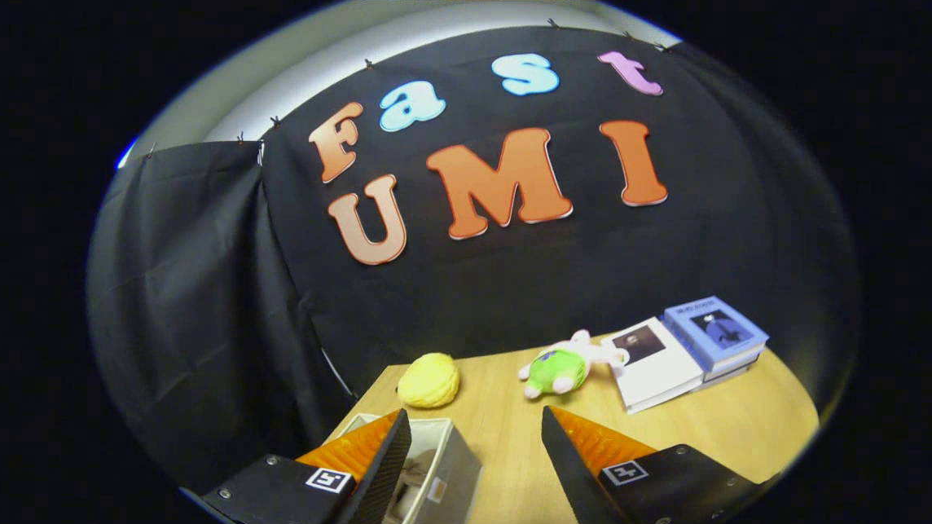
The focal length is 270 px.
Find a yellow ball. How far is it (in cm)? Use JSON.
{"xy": [428, 379], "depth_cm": 59.7}
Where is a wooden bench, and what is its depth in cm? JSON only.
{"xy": [677, 431], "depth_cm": 29.9}
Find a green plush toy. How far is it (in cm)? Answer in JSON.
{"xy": [559, 370], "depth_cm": 47.6}
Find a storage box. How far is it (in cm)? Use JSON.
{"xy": [441, 495], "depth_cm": 25.7}
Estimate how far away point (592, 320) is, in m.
0.750
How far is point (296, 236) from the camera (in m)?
0.915
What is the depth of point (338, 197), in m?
0.817
